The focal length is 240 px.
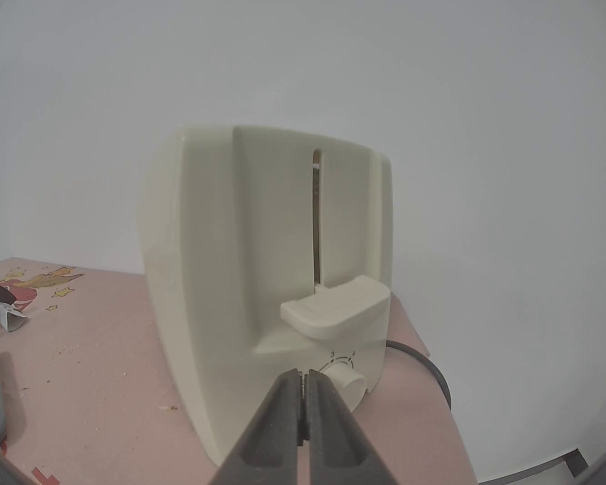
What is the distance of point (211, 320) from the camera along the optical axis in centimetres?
7.7

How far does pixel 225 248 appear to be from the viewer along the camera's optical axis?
0.257 feet

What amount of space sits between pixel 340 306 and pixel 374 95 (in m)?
0.30

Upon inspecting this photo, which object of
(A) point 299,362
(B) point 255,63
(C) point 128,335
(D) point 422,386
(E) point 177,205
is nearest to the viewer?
(E) point 177,205

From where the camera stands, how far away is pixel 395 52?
26.2cm

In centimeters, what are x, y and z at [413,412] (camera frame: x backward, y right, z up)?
(-12.7, 7.5, -11.5)

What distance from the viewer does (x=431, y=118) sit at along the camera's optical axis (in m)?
0.28

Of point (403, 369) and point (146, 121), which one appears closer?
point (403, 369)

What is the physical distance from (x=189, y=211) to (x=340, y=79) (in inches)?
12.26

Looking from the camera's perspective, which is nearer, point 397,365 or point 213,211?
point 213,211

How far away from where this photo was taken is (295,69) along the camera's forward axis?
11.21 inches

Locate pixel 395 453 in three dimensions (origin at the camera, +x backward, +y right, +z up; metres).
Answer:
(-0.099, 0.053, -0.121)

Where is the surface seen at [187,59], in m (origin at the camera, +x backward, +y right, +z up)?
(-0.295, -0.183, 0.292)

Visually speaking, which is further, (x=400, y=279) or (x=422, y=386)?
(x=400, y=279)

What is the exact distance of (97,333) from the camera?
200 millimetres

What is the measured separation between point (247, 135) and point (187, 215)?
0.114 ft

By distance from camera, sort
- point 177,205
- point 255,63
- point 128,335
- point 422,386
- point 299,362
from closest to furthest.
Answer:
point 177,205 → point 299,362 → point 422,386 → point 128,335 → point 255,63

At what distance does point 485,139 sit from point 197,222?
0.39 m

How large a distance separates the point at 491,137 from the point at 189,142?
39.1 cm

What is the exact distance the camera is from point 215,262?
76 mm

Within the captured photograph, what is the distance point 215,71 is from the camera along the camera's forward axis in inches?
11.66

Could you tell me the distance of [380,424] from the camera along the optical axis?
122 mm

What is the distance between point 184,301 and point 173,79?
1.323 feet
